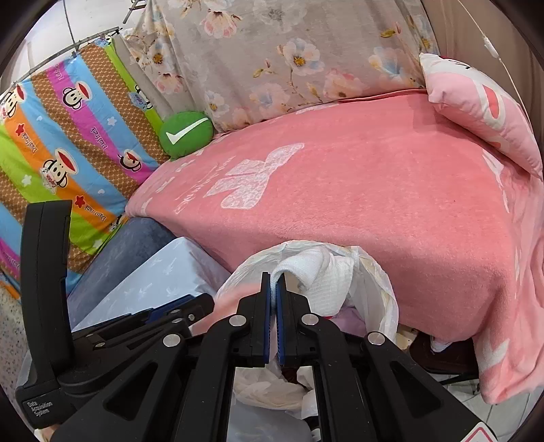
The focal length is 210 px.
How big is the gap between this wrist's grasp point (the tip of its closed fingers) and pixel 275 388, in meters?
0.168

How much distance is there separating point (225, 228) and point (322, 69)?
0.703 metres

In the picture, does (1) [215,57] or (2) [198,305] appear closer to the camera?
(2) [198,305]

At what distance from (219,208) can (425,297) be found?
43.8 cm

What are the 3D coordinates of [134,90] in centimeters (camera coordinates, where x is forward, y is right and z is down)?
(86.7, -85.3, -84.3)

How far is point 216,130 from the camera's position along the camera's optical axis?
3.900 ft

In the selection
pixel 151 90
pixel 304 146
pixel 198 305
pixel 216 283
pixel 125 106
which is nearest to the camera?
pixel 198 305

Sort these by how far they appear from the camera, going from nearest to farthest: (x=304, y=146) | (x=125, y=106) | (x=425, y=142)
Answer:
(x=425, y=142)
(x=304, y=146)
(x=125, y=106)

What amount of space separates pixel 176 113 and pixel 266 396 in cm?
145.7

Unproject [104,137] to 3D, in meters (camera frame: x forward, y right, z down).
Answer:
(0.793, -0.922, -0.497)

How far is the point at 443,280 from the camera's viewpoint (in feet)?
0.672

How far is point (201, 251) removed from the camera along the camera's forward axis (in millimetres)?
534

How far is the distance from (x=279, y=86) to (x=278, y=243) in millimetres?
767

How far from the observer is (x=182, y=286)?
0.396 m

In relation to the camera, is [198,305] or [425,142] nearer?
[198,305]

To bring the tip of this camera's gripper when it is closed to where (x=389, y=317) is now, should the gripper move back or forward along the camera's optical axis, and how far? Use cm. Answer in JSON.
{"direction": "forward", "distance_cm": 5.8}

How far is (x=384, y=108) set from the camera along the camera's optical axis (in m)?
0.509

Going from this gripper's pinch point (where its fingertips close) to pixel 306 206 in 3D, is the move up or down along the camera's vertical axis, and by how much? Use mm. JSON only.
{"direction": "up", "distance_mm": 75}

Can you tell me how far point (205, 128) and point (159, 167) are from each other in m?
0.377

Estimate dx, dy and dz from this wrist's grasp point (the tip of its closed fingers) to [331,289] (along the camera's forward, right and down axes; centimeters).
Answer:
(4.1, 4.8, 1.5)

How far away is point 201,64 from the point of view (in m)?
0.780

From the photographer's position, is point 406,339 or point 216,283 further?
point 216,283

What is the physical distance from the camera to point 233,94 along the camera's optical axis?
900 millimetres

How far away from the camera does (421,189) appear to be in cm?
26.4

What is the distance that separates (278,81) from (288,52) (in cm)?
15.2

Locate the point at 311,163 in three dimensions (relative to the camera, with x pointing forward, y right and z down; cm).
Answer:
(45.0, 8.6, -14.6)

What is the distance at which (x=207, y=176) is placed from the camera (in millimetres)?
682
